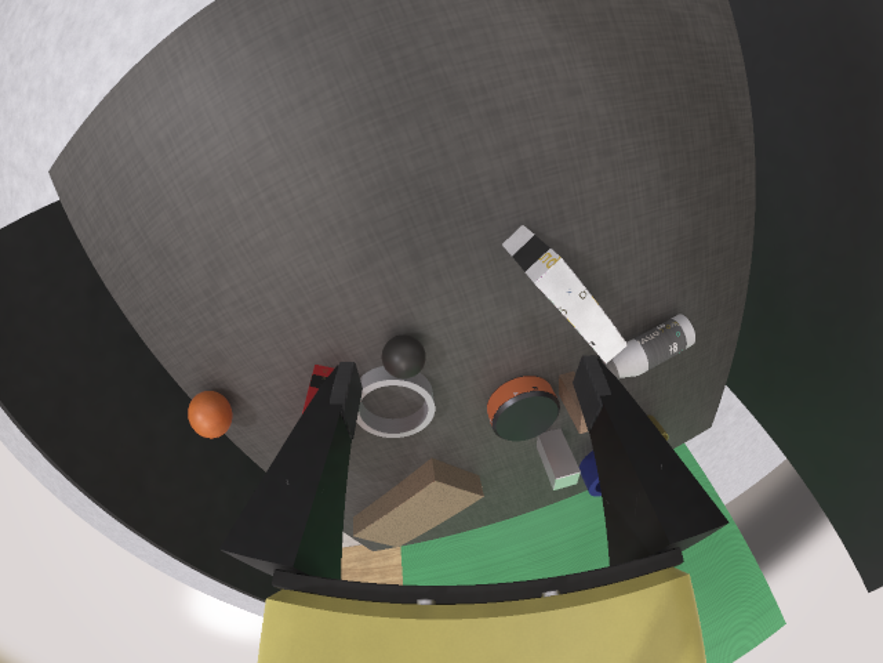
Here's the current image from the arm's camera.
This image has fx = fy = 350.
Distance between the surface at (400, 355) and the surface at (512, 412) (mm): 150
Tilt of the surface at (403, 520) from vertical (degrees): 90
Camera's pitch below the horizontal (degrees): 56
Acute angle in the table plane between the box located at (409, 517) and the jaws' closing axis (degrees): 48
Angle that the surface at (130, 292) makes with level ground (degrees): 0
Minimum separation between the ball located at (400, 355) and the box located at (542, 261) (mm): 118
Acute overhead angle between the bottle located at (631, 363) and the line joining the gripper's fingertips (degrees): 23
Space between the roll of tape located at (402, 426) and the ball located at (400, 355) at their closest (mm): 6
